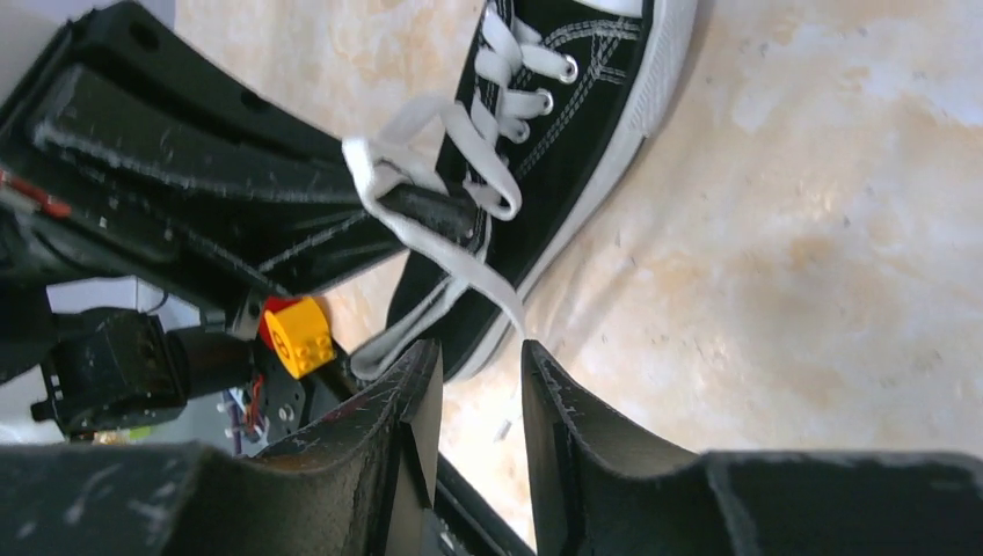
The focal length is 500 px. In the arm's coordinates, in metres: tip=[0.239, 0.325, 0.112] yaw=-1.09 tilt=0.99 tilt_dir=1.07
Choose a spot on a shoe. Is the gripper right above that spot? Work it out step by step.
Shoe: pixel (575, 60)
Going straight down, the gripper lands at: (624, 311)
Offset right in the picture ~ -0.004 m
Offset up in the picture ~ 0.099 m
Picture right, in the arm's axes = (cos(yaw), sin(yaw)) = (cos(-1.09), sin(-1.09)) = (0.462, -0.887)
Picture up, in the arm's axes = (-sin(yaw), cos(yaw)) = (0.887, 0.462)
Move = offset right * picture right + offset up * picture up = -0.004 * (0.462, -0.887) + 0.099 * (0.887, 0.462) = (0.086, 0.049) m
Target = tip + move = (0.239, 0.325) + (0.086, 0.049) = (0.325, 0.374) m
Length of the move = sqrt(0.086**2 + 0.049**2) = 0.099 m
Lined up (within 0.02 m)? 0.099 >= 0.02, so no
